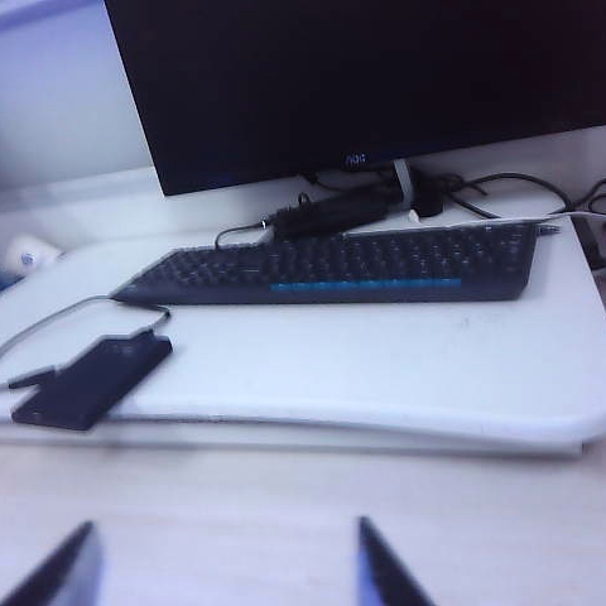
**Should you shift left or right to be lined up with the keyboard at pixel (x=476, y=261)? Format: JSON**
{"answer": "right"}

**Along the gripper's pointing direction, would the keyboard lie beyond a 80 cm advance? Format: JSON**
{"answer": false}

